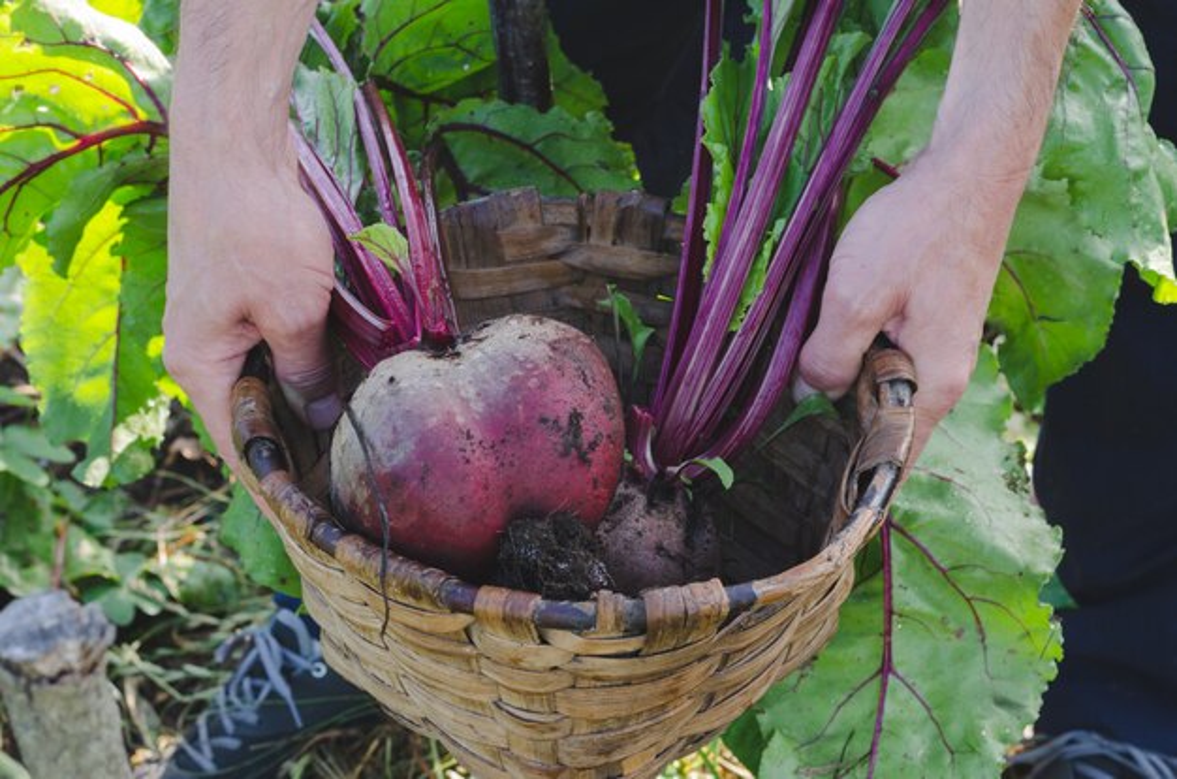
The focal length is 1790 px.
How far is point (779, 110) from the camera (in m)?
0.99
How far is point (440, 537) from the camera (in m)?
0.86
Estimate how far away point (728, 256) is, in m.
0.98
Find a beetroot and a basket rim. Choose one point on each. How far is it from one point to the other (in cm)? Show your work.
Beetroot: at (478, 441), depth: about 87.2 cm
Basket rim: at (538, 608), depth: about 75.7 cm
Gap in the image plane: about 7.5 cm
Depth gap = 87.2 - 75.7 = 11.5 cm
Straight-line distance = sqrt(gap in the image plane^2 + depth gap^2) = sqrt(7.5^2 + 11.5^2) = 13.7 cm
